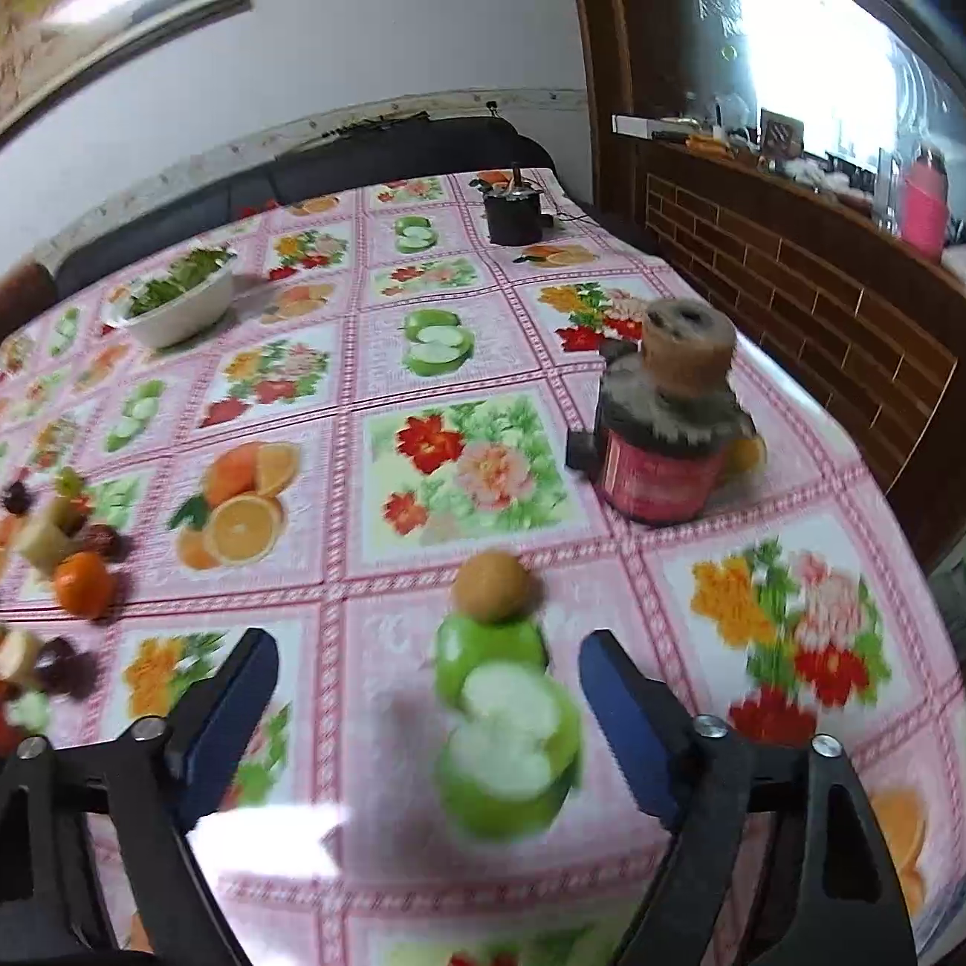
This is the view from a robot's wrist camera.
How wide should I open the fingers to get around the pale round fruit @ (x=492, y=585)?
(A) 27.4 cm (B) 12.9 cm (C) 2.9 cm (D) 6.1 cm
C
Please determine how far apart the fruit-print cloth @ (x=785, y=611) and the pale round fruit @ (x=492, y=585) are.
(A) 12.6 cm (B) 21.5 cm
A
